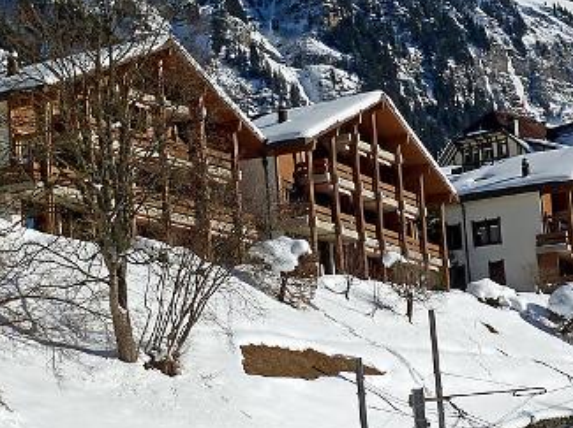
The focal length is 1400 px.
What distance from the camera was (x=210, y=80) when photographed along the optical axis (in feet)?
168

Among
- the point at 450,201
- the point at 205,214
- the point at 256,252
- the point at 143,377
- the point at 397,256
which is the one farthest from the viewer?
the point at 450,201

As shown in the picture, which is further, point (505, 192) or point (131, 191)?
point (505, 192)

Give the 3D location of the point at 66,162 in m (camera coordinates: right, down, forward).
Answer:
(-5.75, -1.34, 37.24)

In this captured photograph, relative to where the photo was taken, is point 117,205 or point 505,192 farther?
point 505,192

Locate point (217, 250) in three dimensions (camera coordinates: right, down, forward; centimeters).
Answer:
(-196, 106, 4052)

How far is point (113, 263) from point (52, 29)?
617cm

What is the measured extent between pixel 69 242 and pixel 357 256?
1112 inches

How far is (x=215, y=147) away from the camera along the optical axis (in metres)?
60.0

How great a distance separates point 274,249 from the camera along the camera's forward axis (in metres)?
49.3

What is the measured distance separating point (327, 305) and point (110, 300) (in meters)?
16.8

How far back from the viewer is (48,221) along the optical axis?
43914mm

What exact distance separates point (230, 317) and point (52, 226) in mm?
5894

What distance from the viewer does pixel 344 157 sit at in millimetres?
69002

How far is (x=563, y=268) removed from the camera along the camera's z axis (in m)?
78.3

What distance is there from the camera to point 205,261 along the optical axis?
3749 cm

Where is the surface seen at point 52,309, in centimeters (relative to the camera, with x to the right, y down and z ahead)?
(-610, 248, 3722)

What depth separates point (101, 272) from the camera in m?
41.5

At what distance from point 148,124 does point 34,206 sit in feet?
13.6

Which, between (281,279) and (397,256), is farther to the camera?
(397,256)

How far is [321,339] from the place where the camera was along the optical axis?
4498 cm

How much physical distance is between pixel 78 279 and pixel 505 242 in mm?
42578

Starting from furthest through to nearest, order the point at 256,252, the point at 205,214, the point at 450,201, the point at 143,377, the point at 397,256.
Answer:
the point at 450,201 > the point at 397,256 > the point at 256,252 > the point at 205,214 > the point at 143,377
